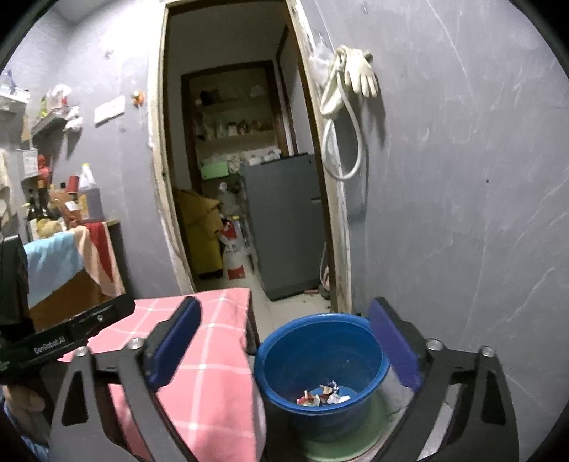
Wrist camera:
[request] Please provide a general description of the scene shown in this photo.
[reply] The photo shows an indoor area with grey walls, where a table with a pink covering stands beside a blue tub holding a few small items. An open doorway in the background leads to another space containing shelves and a large grey appliance-like object. White gloves and a looped white hose hang on the wall to the right of the doorway.
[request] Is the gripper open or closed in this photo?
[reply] The gripper is open.
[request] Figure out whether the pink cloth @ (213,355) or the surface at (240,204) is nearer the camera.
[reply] the pink cloth @ (213,355)
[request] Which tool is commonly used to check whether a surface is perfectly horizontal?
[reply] A spirit level.
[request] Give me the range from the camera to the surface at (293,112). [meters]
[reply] around 1.69 m
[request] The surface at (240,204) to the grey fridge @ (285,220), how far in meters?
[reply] around 0.62 m
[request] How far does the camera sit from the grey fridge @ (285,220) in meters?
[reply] around 1.26 m
